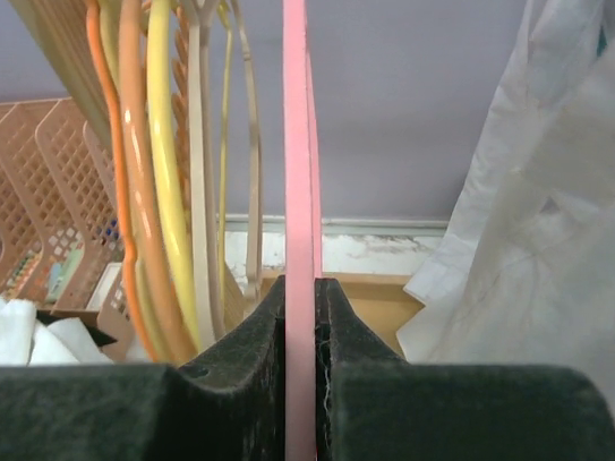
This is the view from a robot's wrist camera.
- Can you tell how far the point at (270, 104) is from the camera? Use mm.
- 638 mm
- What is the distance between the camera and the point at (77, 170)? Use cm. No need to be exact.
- 72 cm
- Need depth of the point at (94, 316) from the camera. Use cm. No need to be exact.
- 65 cm
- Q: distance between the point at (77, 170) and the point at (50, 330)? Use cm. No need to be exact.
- 29 cm
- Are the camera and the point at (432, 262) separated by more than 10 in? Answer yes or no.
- yes
